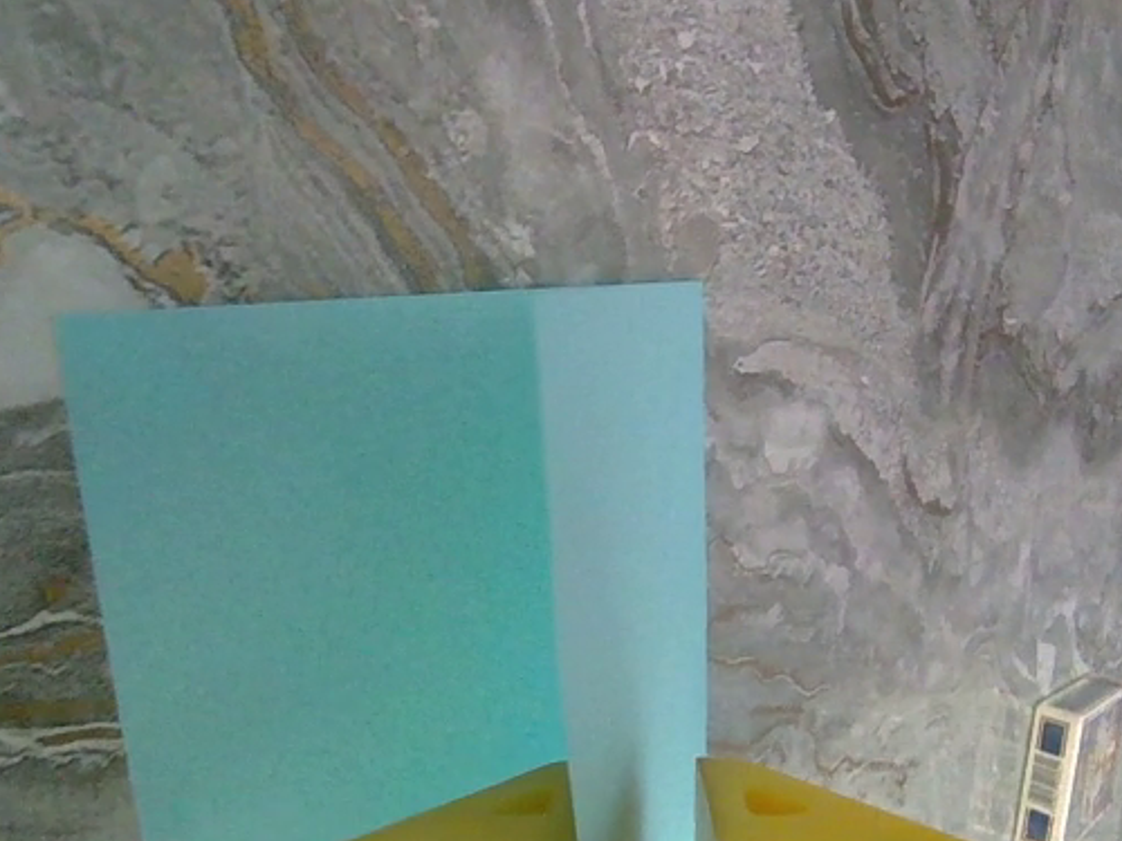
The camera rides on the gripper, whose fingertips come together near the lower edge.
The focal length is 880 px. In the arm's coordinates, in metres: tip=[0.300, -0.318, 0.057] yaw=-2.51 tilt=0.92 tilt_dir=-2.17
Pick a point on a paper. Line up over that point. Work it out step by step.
Paper: pixel (393, 530)
Spot straight below the gripper: (461, 726)
Gap right in the image ≈ -0.008 m
Gap up in the image ≈ 0.027 m
Image right, in the arm's axes = (cos(yaw), sin(yaw)) = (cos(-2.51), sin(-2.51)) = (-0.807, -0.590)
Image up, in the arm's axes = (-sin(yaw), cos(yaw)) = (0.590, -0.807)
Move = gap right × image right + gap up × image up = -0.008 × (-0.807, -0.590) + 0.027 × (0.590, -0.807) = (0.022, -0.017) m
New position = tip + move = (0.300, -0.318) + (0.022, -0.017) = (0.322, -0.335) m
Distance to move = √(0.022² + (-0.017)²) = 0.028 m
Already lined up (within 0.02 m)? 0.028 ≥ 0.02, so no
